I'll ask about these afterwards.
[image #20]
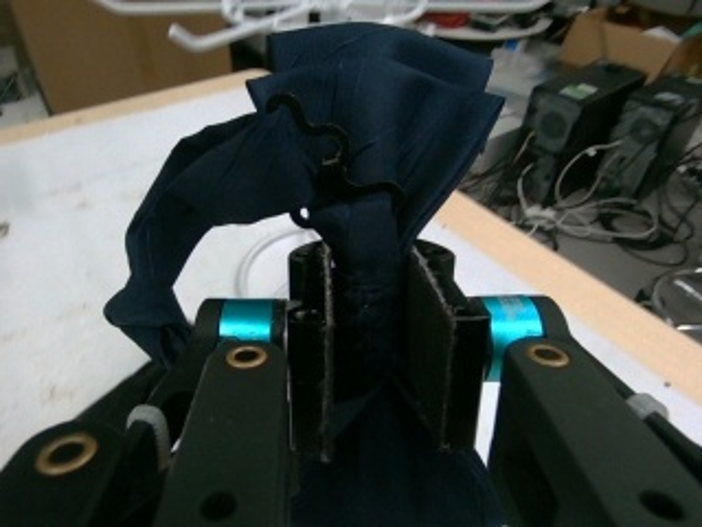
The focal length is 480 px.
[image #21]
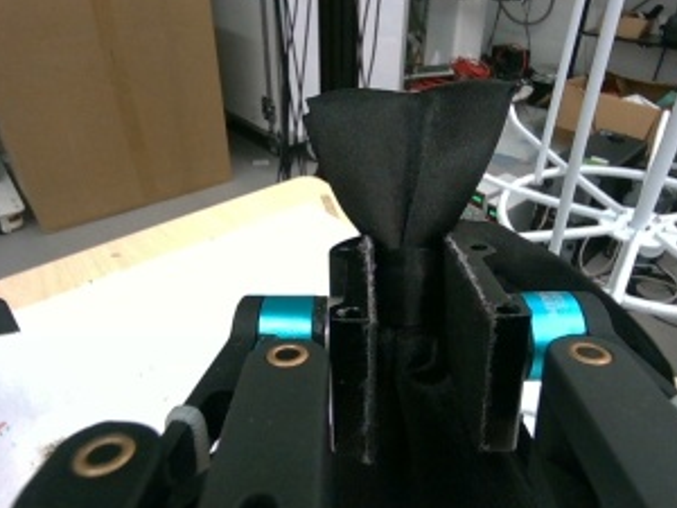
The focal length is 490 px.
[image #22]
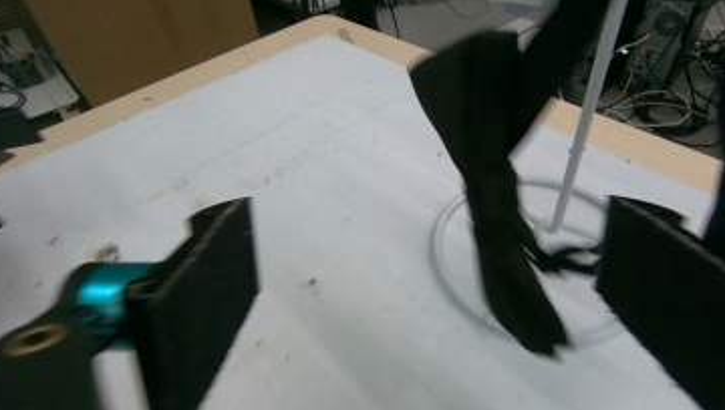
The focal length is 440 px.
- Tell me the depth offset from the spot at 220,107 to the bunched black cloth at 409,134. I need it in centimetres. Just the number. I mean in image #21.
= -188.1
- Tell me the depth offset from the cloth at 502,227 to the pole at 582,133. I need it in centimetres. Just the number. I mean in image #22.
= 6.6
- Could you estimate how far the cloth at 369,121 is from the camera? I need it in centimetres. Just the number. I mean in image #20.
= 10.4
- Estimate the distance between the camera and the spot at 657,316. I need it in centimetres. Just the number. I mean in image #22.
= 7.9
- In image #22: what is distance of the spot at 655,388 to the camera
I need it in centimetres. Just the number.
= 21.5
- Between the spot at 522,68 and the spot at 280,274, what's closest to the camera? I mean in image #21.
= spot at 280,274
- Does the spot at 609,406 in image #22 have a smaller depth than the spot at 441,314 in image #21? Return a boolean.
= false
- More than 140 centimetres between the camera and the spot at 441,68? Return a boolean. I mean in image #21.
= true
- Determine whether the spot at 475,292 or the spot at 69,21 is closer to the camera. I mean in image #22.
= spot at 475,292
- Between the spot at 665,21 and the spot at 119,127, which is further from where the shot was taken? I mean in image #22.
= spot at 665,21
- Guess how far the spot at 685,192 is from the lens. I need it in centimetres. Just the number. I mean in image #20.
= 169.5
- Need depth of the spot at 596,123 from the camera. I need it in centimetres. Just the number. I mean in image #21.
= 227.0
